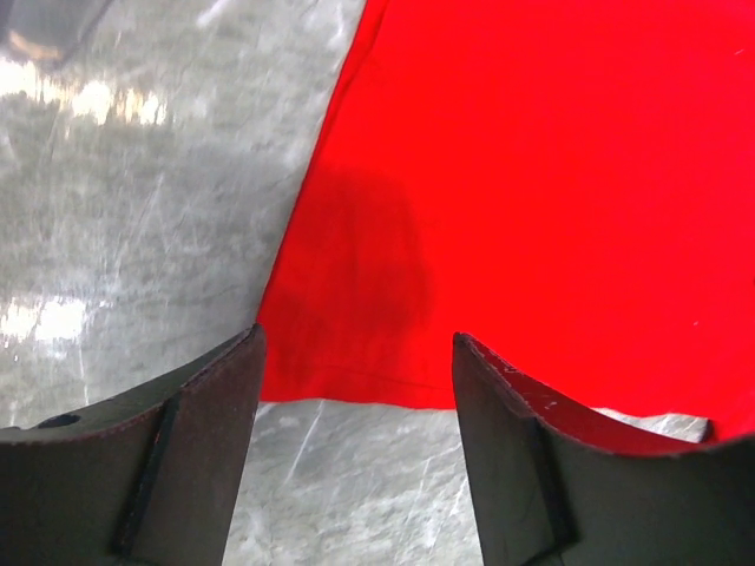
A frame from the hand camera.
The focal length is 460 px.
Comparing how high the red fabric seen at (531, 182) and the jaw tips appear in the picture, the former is higher.
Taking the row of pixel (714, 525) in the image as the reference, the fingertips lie above it.
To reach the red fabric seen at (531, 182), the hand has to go right.
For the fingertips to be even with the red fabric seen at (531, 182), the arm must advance 4.0 inches.
